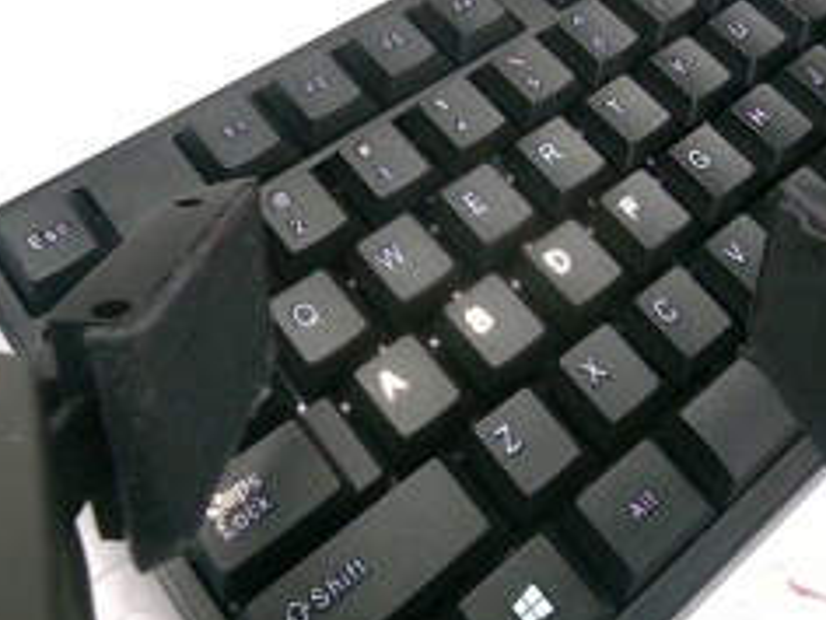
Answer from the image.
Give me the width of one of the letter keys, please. 0.6 inches.
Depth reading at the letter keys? 5.2 inches.
